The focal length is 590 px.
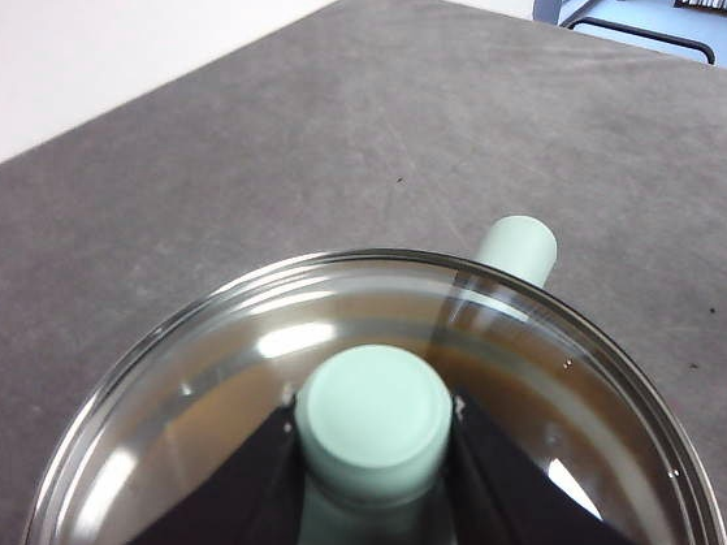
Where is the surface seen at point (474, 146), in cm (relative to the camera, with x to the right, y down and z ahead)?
(9.7, -11.1, 51.5)

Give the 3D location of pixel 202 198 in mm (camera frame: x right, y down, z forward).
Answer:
(-126, -58, 465)

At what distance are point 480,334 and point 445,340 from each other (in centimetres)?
1.1

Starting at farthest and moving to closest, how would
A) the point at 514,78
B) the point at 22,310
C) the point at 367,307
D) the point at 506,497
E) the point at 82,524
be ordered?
the point at 514,78 → the point at 22,310 → the point at 367,307 → the point at 82,524 → the point at 506,497

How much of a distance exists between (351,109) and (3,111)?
11.51 inches

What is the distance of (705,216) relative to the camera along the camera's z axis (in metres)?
0.442

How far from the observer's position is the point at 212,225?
1.447 ft

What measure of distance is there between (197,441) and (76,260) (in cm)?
29.7

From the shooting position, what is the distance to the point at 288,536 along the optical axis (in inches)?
4.16

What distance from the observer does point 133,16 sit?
0.546 meters

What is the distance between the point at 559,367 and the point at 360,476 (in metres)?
0.092

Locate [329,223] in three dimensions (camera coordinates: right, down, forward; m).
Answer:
(-0.025, -0.037, 0.442)

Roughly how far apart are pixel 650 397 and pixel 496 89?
1.578 feet

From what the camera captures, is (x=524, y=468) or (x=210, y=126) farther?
(x=210, y=126)

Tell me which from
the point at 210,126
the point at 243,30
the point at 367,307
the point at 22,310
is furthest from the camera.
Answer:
the point at 243,30

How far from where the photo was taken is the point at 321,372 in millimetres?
113

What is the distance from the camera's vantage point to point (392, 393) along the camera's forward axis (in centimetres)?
11.0

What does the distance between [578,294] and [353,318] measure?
0.815 feet

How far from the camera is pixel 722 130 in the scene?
0.528m

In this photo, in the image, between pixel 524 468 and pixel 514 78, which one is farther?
pixel 514 78

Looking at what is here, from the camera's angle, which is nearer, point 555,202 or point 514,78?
point 555,202

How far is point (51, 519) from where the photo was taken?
0.468 feet

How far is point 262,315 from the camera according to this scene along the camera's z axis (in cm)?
18.3
